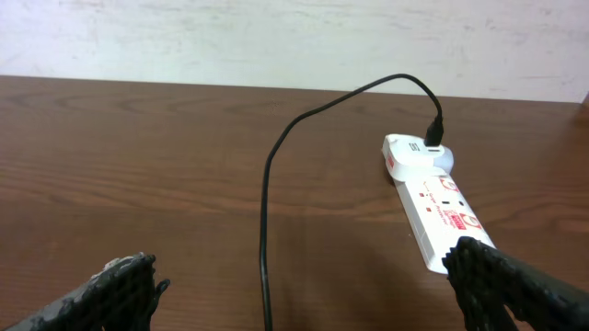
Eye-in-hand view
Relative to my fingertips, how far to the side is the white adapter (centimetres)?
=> right 14.1 cm
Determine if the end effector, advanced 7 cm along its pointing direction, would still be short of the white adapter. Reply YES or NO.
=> YES
